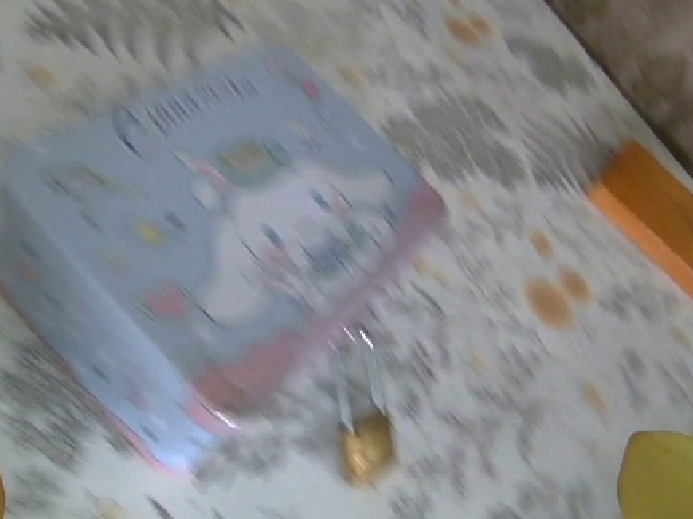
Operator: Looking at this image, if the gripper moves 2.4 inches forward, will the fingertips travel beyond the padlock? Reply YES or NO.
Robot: NO.
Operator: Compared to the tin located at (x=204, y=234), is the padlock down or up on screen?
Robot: Down.
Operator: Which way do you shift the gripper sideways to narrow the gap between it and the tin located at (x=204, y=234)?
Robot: Left.
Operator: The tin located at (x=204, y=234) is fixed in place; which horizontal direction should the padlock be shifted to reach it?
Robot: Left.
